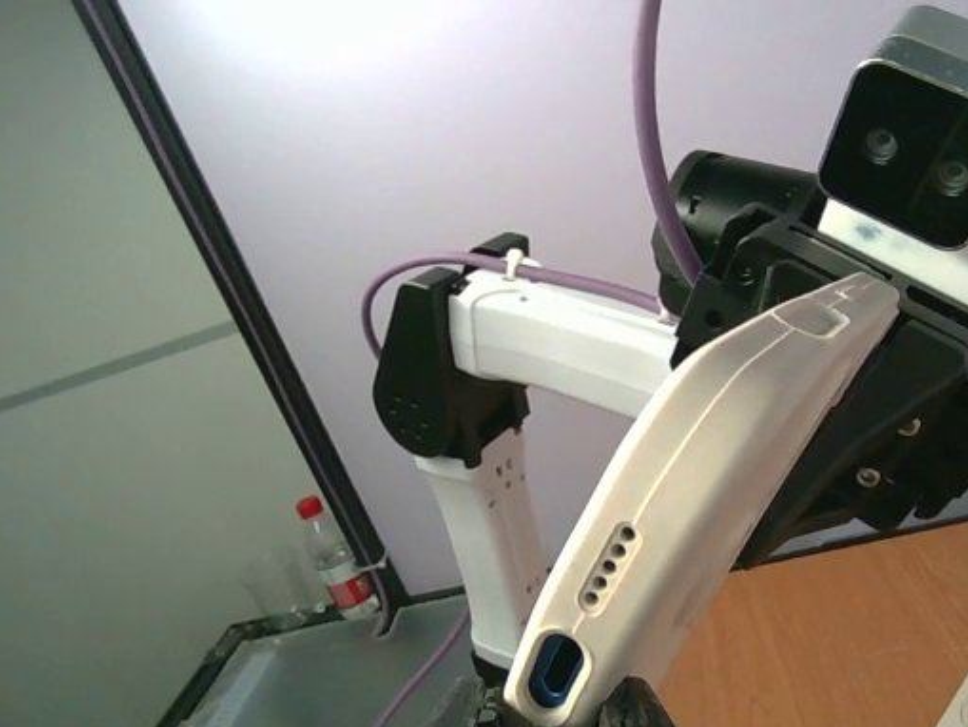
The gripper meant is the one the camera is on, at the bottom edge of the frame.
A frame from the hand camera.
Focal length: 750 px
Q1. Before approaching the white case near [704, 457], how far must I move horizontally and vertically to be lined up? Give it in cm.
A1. 1.8 centimetres right and 3.1 centimetres up

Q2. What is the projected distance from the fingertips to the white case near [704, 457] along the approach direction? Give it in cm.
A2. 1.1 centimetres

